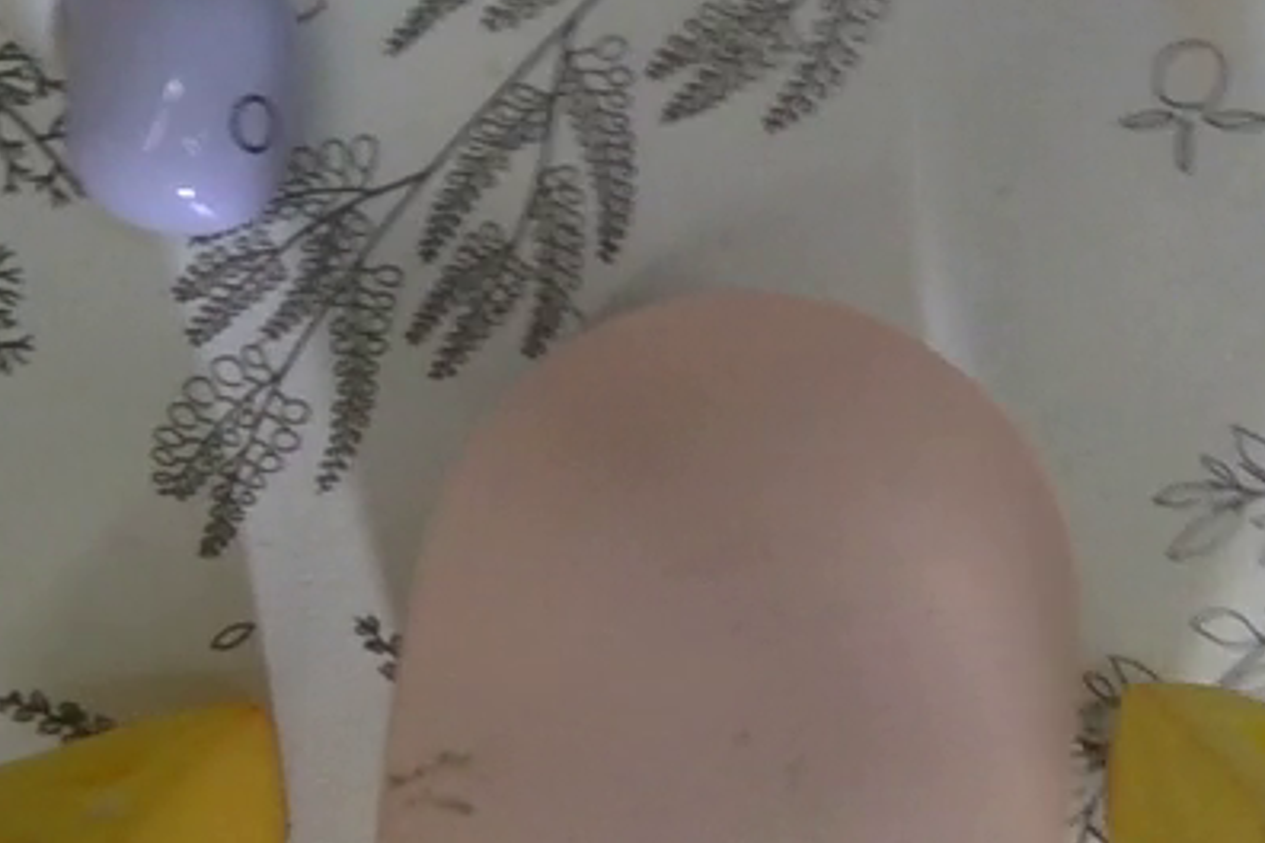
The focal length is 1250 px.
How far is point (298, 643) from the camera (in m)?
0.10
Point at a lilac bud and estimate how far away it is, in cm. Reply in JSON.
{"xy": [177, 87], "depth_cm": 8.4}
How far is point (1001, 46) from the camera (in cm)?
9.8
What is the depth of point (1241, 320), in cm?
9.7
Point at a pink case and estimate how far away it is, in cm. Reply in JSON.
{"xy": [726, 688], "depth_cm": 7.0}
